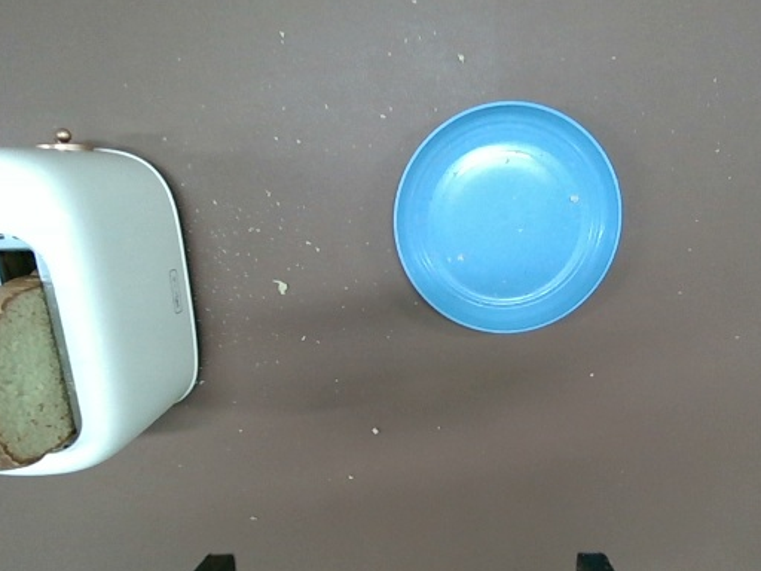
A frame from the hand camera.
Input: If the robot turned its wrist camera as little as possible so that the toaster ended up dead centre, would it turn left or right?
(A) left (B) right
Output: (A)
Input: Which half of the photo, right or left, would you crop off to keep the toaster?
(A) right (B) left
Output: (A)
